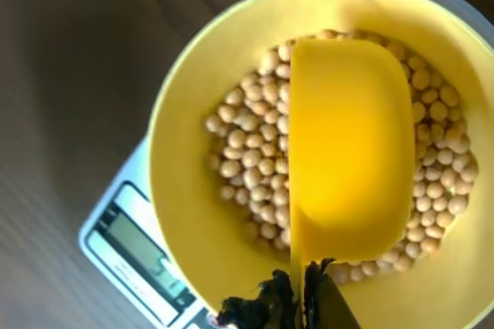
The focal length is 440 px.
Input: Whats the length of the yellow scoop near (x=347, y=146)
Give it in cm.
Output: From one end to the other, the yellow scoop near (x=347, y=146) is roughly 5.7 cm.
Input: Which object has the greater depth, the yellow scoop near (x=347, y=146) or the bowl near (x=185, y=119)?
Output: Between the bowl near (x=185, y=119) and the yellow scoop near (x=347, y=146), the one that lies farther from the camera is the bowl.
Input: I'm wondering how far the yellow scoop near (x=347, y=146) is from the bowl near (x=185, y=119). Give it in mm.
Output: The distance of the bowl near (x=185, y=119) from the yellow scoop near (x=347, y=146) is about 70 mm.
